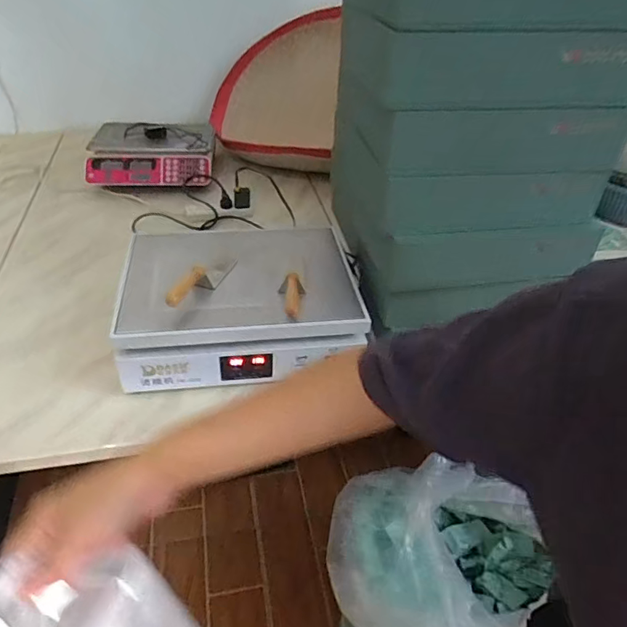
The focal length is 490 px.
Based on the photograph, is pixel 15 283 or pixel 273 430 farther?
pixel 15 283

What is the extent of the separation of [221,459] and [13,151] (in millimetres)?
1578

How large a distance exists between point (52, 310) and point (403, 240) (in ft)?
2.300

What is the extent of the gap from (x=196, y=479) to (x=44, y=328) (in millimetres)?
712

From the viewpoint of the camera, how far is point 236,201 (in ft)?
4.392

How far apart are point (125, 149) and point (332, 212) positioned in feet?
2.076

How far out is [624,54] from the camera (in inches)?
25.73

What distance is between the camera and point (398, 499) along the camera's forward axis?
107.9cm

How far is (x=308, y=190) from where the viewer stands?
1528 millimetres

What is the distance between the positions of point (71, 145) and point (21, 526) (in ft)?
5.044

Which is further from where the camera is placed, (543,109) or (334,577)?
(334,577)

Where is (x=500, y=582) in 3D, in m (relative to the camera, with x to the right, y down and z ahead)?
(0.420, 0.606, 1.114)

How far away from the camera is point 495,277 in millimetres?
838

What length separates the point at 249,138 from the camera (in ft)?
8.120

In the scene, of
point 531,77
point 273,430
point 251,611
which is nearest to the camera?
point 273,430

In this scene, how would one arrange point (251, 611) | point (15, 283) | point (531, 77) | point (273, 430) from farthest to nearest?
point (251, 611)
point (15, 283)
point (531, 77)
point (273, 430)

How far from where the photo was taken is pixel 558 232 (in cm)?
81.7

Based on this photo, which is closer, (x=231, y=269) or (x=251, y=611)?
(x=231, y=269)

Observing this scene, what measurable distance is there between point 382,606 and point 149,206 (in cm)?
112.5

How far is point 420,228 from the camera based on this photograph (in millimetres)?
776

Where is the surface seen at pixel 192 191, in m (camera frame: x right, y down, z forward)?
(-0.359, -0.360, 1.450)

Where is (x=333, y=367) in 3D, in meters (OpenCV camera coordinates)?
(0.017, 0.045, 0.415)

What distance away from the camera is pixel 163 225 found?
1.300 meters
